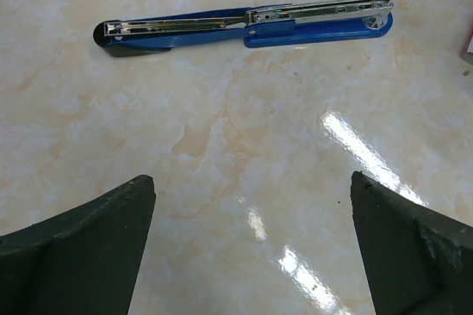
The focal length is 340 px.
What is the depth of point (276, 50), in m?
0.335
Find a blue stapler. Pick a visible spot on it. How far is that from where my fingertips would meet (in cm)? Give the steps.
Where the fingertips would meet: pixel (250, 183), depth ≈ 14.9 cm
Blue stapler: pixel (359, 18), depth ≈ 33.3 cm
Ahead = object depth − fingertip depth = 33.3 − 14.9 = 18.4 cm
Right of the fingertips ≈ 11.0 cm
Down from the fingertips ≈ -14.0 cm
Straight-line distance = √(ahead² + right² + down²) = √(18.4² + 11.0² + (-14.0)²) = 25.6 cm
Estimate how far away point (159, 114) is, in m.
0.316
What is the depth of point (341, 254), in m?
0.295
